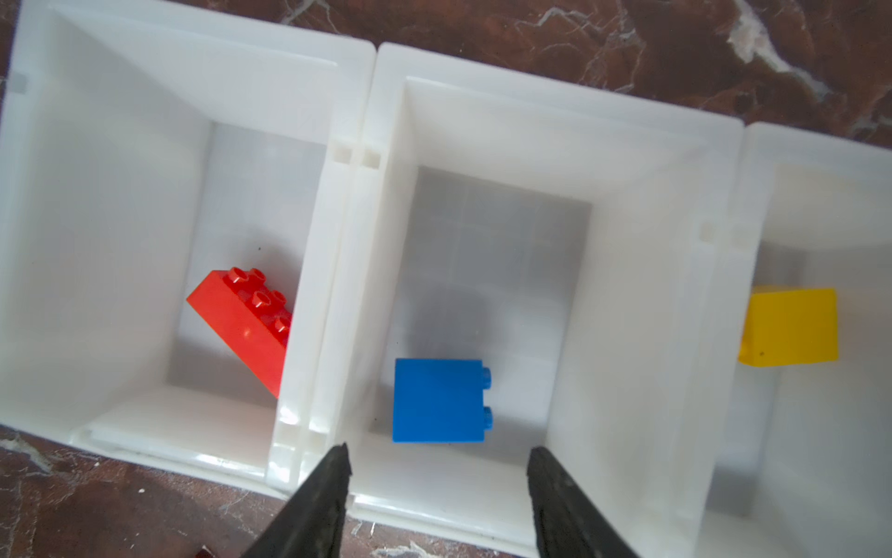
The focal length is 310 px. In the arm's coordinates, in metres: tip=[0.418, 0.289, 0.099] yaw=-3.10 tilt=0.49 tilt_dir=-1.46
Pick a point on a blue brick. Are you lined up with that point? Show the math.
Blue brick: pixel (437, 401)
Spot straight below the gripper: (436, 399)
Error right in the image ≈ 0.001 m
Error up in the image ≈ -0.001 m
Image right, in the arm's axes = (cos(yaw), sin(yaw)) = (cos(-3.10), sin(-3.10)) = (-0.999, -0.042)
Image up, in the arm's axes = (-sin(yaw), cos(yaw)) = (0.042, -0.999)
Move = error right × image right + error up × image up = 0.001 × (-0.999, -0.042) + (-0.001) × (0.042, -0.999) = (-0.001, 0.001) m
Goal = tip + move = (0.418, 0.289) + (-0.001, 0.001) = (0.417, 0.290) m
Length of the move = √((-0.001)² + 0.001²) = 0.001 m
Lined up (within 0.02 m)? 0.001 < 0.02, so yes
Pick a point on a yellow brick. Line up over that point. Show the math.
Yellow brick: pixel (791, 326)
Spot straight below the gripper: (436, 399)
Error right in the image ≈ 0.163 m
Error up in the image ≈ 0.031 m
Image right, in the arm's axes = (cos(yaw), sin(yaw)) = (cos(-3.10), sin(-3.10)) = (-0.999, -0.042)
Image up, in the arm's axes = (-sin(yaw), cos(yaw)) = (0.042, -0.999)
Move = error right × image right + error up × image up = 0.163 × (-0.999, -0.042) + 0.031 × (0.042, -0.999) = (-0.162, -0.038) m
Goal = tip + move = (0.418, 0.289) + (-0.162, -0.038) = (0.256, 0.251) m
Length of the move = √((-0.162)² + (-0.038)²) = 0.166 m
Lined up before the move (within 0.02 m)? 0.166 ≥ 0.02, so no
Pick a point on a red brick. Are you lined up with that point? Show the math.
Red brick: pixel (244, 323)
Spot straight below the gripper: (436, 399)
Error right in the image ≈ -0.091 m
Error up in the image ≈ 0.033 m
Image right, in the arm's axes = (cos(yaw), sin(yaw)) = (cos(-3.10), sin(-3.10)) = (-0.999, -0.042)
Image up, in the arm's axes = (-sin(yaw), cos(yaw)) = (0.042, -0.999)
Move = error right × image right + error up × image up = -0.091 × (-0.999, -0.042) + 0.033 × (0.042, -0.999) = (0.092, -0.029) m
Goal = tip + move = (0.418, 0.289) + (0.092, -0.029) = (0.510, 0.260) m
Length of the move = √(0.092² + (-0.029)²) = 0.096 m
Lined up (within 0.02 m)? 0.096 ≥ 0.02, so no
